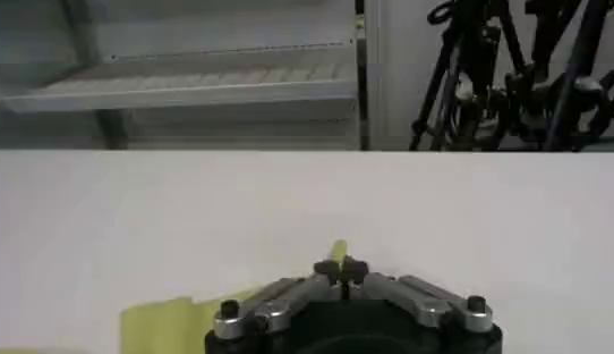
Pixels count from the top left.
How far into the scene is the surface at (144,213), counting from the camera?
(a) 15cm (b) 63cm (c) 30cm (d) 132cm
Answer: c
Which one is closer to the lens, the surface at (199,116) or the surface at (486,39), in this image?
(a) the surface at (486,39) (b) the surface at (199,116)
Answer: a
Taking depth into account, what's the distance between the surface at (596,13) and the surface at (486,39)?
(a) 29cm (b) 20cm
Answer: a
What's the range from the camera to the surface at (596,13)?
(a) 249cm (b) 43cm (c) 138cm (d) 77cm
Answer: d
